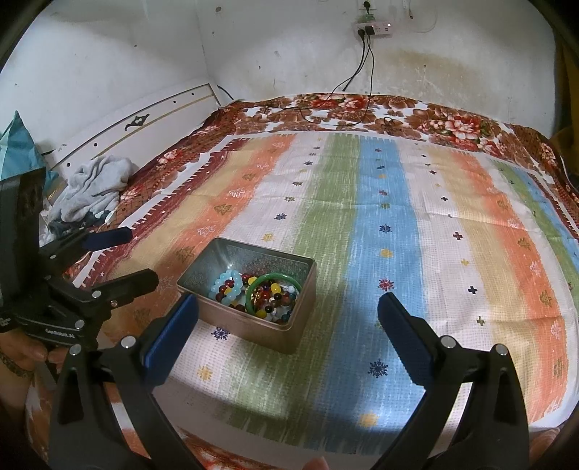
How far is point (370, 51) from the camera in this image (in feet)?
2.45

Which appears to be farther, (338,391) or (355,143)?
(355,143)

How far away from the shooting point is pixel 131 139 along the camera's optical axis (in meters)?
0.73

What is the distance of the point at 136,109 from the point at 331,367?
3.825 ft

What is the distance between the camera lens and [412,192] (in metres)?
0.42

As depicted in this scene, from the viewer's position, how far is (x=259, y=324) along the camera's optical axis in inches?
7.56

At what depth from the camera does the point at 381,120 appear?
0.79 metres

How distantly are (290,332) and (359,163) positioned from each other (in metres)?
0.48

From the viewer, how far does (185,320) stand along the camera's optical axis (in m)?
0.09

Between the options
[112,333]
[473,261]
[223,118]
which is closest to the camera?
[112,333]

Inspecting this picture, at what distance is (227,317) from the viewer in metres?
0.21

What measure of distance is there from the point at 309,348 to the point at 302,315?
4.5cm

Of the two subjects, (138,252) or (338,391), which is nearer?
(338,391)

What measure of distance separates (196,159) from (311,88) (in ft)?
2.43

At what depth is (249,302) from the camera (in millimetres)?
253

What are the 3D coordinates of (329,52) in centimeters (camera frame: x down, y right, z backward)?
(-90.7, 20.1, -82.6)

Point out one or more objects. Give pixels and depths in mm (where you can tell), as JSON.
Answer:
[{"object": "light blue bead bracelet", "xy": [226, 285]}, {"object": "open metal tin", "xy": [253, 327], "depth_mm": 204}, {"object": "striped blanket", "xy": [380, 202], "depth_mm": 411}, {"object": "green bangle", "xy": [273, 280]}, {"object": "power strip", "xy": [372, 26]}]

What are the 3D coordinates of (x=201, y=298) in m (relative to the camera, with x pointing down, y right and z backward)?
(0.068, -0.093, -0.214)
